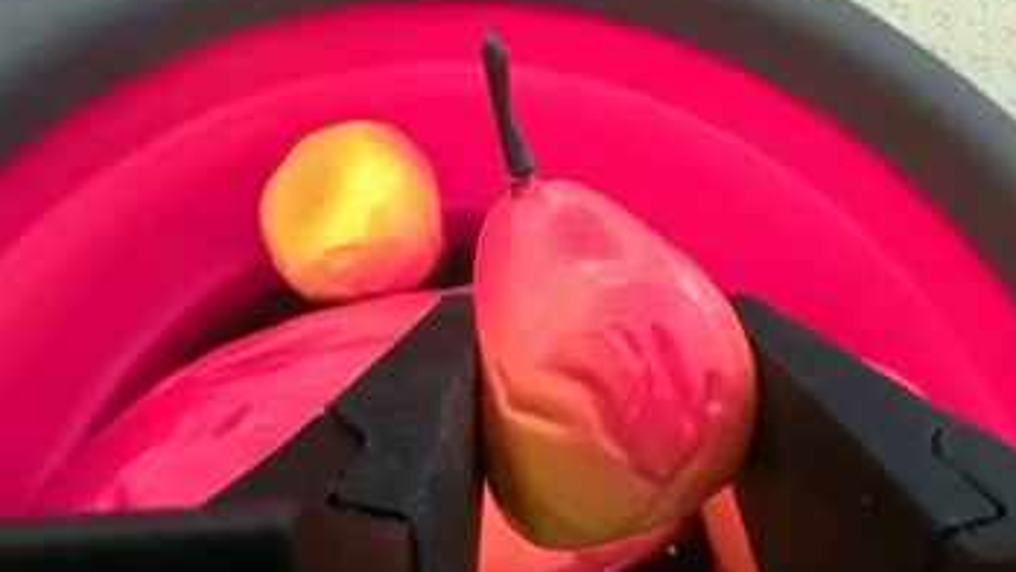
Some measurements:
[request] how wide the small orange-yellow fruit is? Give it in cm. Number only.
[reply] 2.8
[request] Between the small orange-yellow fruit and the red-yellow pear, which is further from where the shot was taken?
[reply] small orange-yellow fruit
